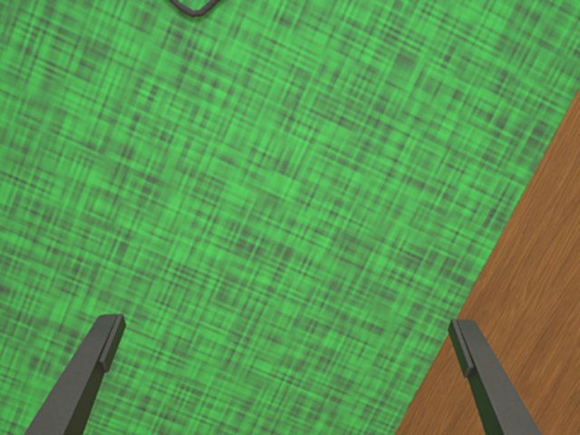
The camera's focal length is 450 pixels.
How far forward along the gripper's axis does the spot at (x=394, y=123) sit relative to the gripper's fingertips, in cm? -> approximately 20.0 cm
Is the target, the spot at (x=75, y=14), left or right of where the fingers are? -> left
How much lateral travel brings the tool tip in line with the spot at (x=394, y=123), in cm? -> right by 7.3 cm
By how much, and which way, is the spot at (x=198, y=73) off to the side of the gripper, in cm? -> left by 6.4 cm
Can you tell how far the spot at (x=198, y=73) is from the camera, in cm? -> approximately 30.5 cm
